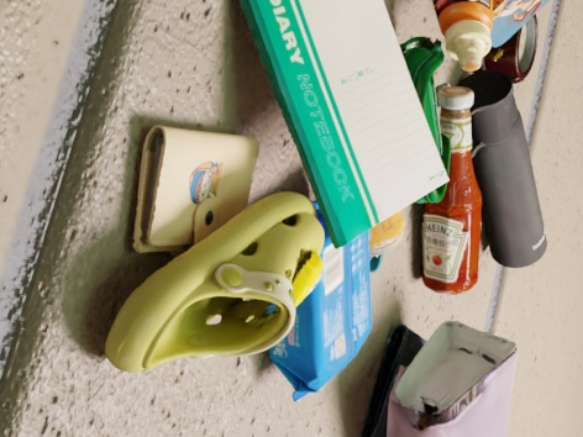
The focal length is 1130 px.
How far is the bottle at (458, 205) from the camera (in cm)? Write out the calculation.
Edge pixels: (451, 86), (451, 293)
True size across the view ≈ 20.4 cm
Size in the image = 293 - 86 = 207 px
Depth = focal length × true size / size in the image = 1130 × 20.4 / 207 = 111.4 cm
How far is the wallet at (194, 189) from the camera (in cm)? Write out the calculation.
Edge pixels: (176, 127), (176, 253)
True size across the view ≈ 8.5 cm
Size in the image = 253 - 127 = 126 px
Depth = focal length × true size / size in the image = 1130 × 8.5 / 126 = 76.2 cm
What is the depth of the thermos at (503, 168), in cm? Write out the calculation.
Edge pixels: (488, 70), (519, 267)
True size across the view ≈ 21.8 cm
Size in the image = √((519 - 488)² + (267 - 70)²) = 199 px
Depth = focal length × true size / size in the image = 1130 × 21.8 / 199 = 123.8 cm
